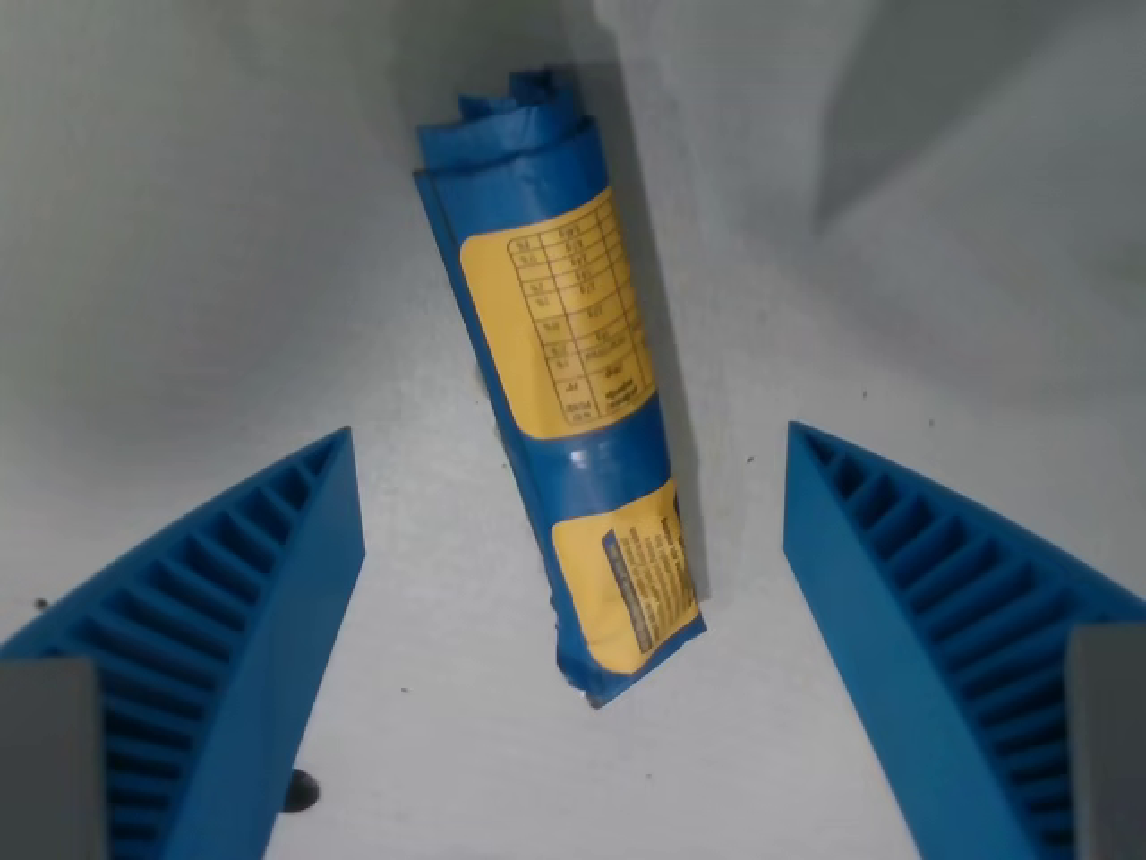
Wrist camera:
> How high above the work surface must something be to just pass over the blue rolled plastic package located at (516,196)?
Its top is 2.8 centimeters up.
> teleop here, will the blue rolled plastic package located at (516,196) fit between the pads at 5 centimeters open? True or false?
true
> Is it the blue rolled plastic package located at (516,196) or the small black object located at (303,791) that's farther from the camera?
I think the small black object.
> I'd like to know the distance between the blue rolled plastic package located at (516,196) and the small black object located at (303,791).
My estimate is 19.7 centimeters.
